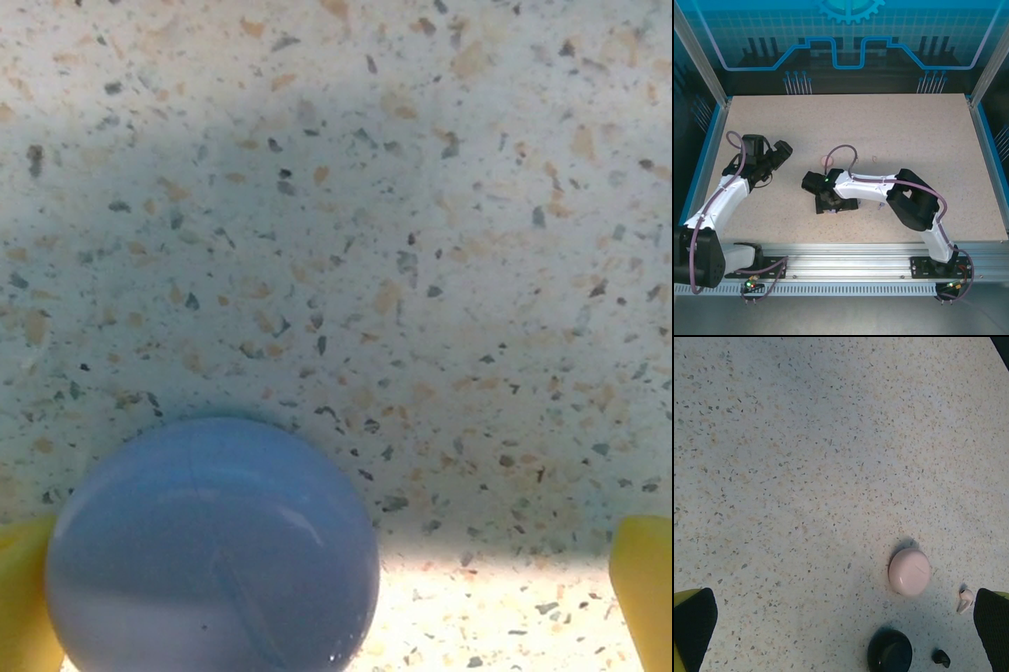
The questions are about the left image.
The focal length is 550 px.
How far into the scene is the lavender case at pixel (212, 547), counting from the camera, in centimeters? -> 7.8 cm
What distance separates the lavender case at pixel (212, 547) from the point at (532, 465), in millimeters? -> 54 mm
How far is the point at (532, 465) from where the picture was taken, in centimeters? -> 9.3 cm
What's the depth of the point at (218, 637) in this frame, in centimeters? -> 8.1 cm
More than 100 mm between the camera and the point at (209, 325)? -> no
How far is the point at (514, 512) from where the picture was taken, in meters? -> 0.096 m
